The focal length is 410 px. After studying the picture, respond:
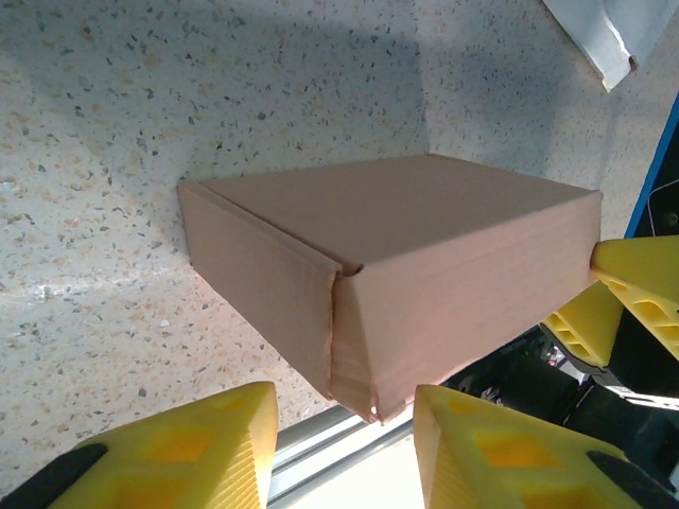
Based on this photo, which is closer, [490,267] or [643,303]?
[490,267]

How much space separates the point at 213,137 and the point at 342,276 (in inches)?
4.18

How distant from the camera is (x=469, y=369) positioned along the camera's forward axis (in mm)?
390

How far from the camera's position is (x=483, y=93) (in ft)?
0.872

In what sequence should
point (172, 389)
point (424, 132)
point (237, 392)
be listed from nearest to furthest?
1. point (237, 392)
2. point (172, 389)
3. point (424, 132)

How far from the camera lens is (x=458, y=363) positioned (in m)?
0.127

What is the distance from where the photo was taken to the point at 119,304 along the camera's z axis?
170 millimetres

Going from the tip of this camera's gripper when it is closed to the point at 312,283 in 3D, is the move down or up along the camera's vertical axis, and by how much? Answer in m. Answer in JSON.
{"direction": "up", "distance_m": 0.027}

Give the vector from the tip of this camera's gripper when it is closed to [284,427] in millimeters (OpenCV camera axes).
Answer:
(-36, 77, 169)

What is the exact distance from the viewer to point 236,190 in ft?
0.515

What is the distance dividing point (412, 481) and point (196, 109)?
40.4 centimetres

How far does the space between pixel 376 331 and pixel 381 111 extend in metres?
0.152

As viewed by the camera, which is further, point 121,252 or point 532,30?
point 532,30

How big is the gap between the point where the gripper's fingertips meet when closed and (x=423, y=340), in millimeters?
32

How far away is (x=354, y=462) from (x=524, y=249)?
0.849 feet

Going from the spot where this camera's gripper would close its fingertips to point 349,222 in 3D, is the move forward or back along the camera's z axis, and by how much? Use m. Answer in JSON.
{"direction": "forward", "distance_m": 0.032}

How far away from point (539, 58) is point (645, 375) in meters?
0.217

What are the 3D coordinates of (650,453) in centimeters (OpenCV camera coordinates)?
(25.1, 16.1, 33.0)

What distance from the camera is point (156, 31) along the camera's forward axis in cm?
14.4

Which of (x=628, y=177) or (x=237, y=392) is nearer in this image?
(x=237, y=392)

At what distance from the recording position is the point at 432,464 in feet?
0.253

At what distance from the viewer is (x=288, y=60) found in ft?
0.582

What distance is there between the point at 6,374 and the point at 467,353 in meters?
0.167

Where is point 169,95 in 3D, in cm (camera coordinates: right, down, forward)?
(-6.4, -5.9, 15.4)

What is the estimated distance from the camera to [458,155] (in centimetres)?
27.2

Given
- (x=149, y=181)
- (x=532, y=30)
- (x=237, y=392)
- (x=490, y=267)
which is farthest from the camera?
(x=532, y=30)

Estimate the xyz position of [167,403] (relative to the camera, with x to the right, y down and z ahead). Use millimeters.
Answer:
(-85, 73, 201)
